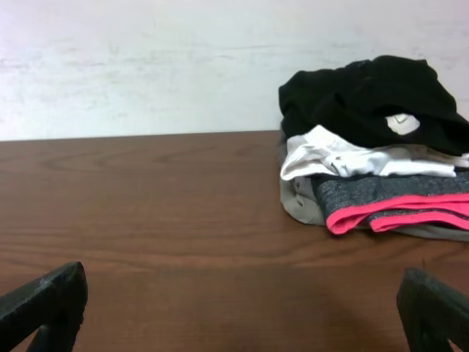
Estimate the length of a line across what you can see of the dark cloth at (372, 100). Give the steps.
Actual size ≈ 23.0 cm
Edges: (278, 92), (455, 108)
Size in pixels = √((455 - 278)² + (108 - 92)²) = 178 px
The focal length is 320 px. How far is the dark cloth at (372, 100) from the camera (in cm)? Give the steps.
Depth = focal length · actual size / size in pixels = 320 · 23.0 / 178 = 41.3 cm
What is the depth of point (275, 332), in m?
0.257
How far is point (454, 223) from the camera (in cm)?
30.8
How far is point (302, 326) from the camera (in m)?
0.261
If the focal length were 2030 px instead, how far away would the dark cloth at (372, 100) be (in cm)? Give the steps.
Depth = focal length · actual size / size in pixels = 2030 · 23.0 / 178 = 262.3 cm
